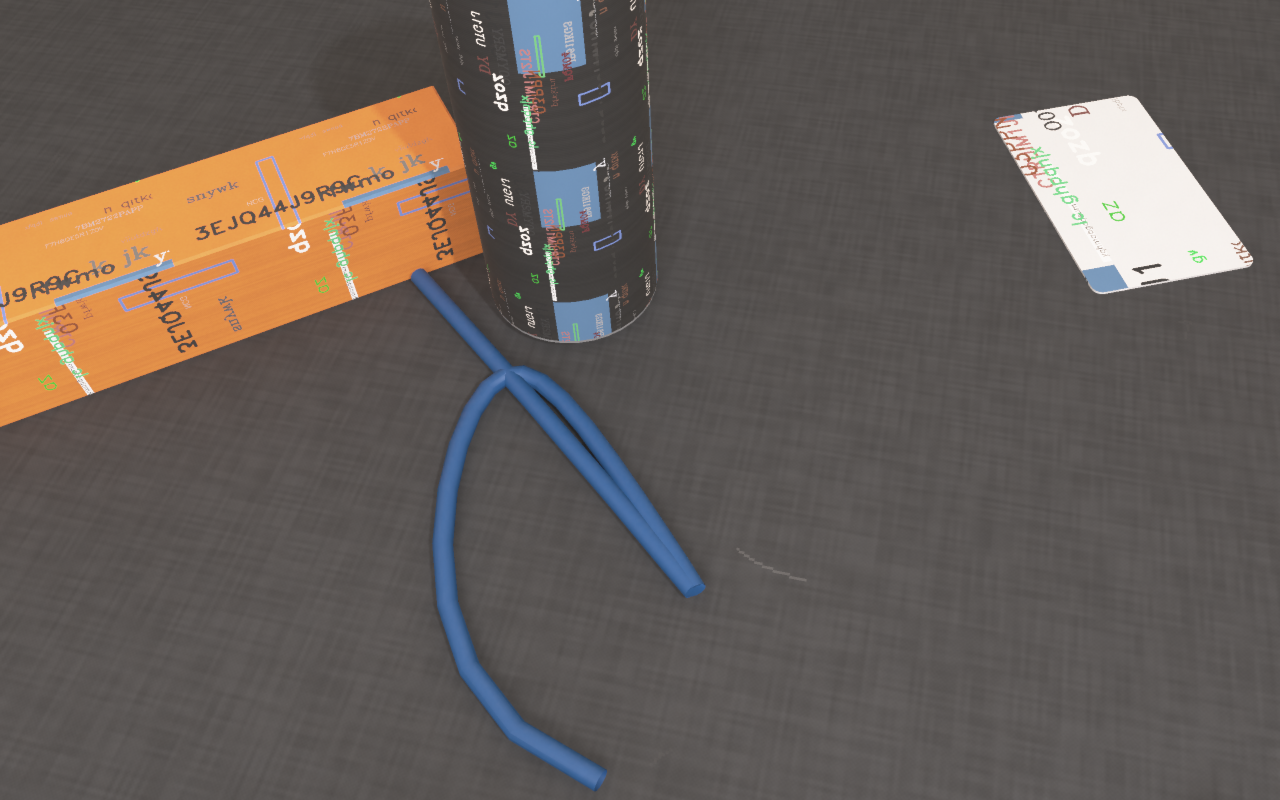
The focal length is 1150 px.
What's the camera depth reading for the card at pixel (1120, 195)? Answer in a sentence.

Relative to the camera, the card at pixel (1120, 195) sits at a depth of 38.5 centimetres.

If I drew a straight line from the surface at (443, 571) to the card at pixel (1120, 195), how long would it be? Answer in a sentence.

The distance from the surface at (443, 571) to the card at pixel (1120, 195) is 25.4 centimetres.

Is the surface at (443, 571) in excess of 10 centimetres from the lens?

yes

distance from camera to the surface at (386, 140)? Answer in a sentence.

The distance between the lens and the surface at (386, 140) is 36.0 centimetres.

camera distance: the surface at (187, 765) less than the surface at (478, 220)?

yes

what depth is the surface at (446, 125) at
Answer in a sentence.

As far as I can tell, the surface at (446, 125) is 36.3 centimetres from the camera.

